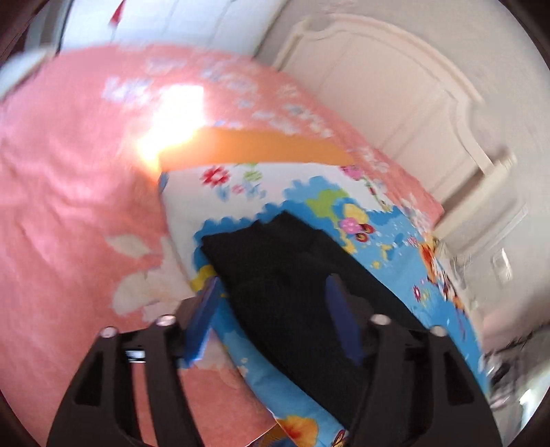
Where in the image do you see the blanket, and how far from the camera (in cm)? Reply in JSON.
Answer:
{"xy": [241, 186], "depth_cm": 31.9}

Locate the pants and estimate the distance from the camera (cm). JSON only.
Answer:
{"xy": [275, 261], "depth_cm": 22.9}

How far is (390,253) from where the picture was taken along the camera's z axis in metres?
0.406

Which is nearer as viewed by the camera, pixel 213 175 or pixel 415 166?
pixel 213 175

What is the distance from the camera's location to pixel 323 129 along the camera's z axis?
2.440 ft

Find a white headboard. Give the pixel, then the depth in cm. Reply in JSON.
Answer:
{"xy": [395, 96], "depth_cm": 75.0}

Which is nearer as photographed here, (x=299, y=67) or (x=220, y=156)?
(x=220, y=156)

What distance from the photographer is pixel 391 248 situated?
16.60 inches

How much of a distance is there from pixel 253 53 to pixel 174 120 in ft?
5.374

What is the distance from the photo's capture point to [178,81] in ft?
1.654

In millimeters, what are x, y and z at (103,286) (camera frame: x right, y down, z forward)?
(-170, 60, 152)

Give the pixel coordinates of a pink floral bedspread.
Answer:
(76, 193)

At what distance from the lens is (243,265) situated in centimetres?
21.7

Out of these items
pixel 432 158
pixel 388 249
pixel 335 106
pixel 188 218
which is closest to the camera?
pixel 188 218

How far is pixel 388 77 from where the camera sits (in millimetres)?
737

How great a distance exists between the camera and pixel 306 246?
257 mm

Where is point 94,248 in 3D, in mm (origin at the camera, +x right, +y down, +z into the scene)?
(-199, 24, 169)

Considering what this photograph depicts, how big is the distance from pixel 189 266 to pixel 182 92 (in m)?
0.518

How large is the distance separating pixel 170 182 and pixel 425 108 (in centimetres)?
102.7

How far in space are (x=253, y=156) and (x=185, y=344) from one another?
1.209 feet

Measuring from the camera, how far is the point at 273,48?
1.264 m
